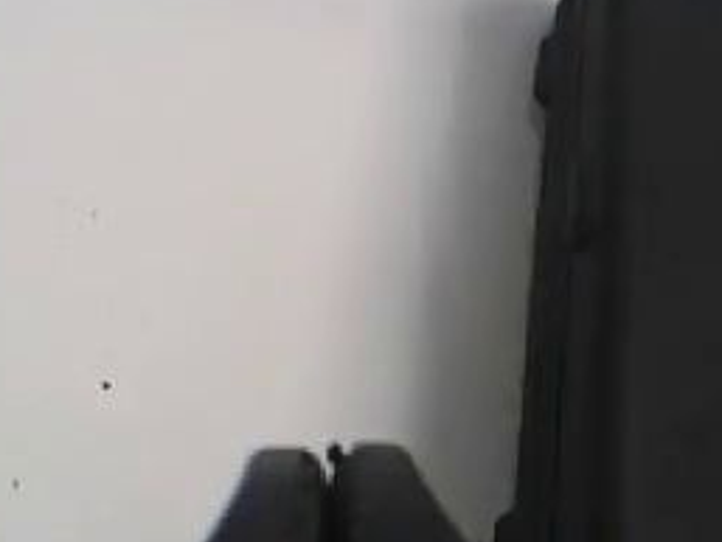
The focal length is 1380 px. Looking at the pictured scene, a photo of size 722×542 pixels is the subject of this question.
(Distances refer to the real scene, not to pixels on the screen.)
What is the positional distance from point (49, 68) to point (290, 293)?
10.0 cm

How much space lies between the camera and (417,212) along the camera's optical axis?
0.412 m

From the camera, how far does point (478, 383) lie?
38.3 cm

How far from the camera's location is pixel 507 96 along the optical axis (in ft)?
1.478

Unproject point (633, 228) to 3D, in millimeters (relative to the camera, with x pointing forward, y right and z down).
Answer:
(358, 70, -11)

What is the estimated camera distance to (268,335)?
372 millimetres

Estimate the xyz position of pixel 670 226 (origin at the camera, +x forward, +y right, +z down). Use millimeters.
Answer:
(361, 80, -12)

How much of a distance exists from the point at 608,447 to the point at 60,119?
18.1 cm

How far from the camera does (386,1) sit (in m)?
0.459

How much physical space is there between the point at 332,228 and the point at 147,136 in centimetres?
6.0

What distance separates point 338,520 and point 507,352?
0.295 metres

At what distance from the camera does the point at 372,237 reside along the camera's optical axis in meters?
0.401

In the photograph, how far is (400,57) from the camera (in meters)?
0.446

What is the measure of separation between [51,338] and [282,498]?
259 millimetres

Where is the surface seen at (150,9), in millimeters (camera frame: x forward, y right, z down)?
(426, -66, -81)

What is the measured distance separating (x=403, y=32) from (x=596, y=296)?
142 millimetres

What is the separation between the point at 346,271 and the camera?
0.392 metres

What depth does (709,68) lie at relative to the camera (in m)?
0.402

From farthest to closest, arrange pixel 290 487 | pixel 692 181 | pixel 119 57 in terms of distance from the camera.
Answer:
1. pixel 119 57
2. pixel 692 181
3. pixel 290 487

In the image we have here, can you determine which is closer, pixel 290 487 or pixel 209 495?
pixel 290 487

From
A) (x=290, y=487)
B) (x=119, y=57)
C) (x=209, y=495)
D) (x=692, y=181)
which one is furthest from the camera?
(x=119, y=57)
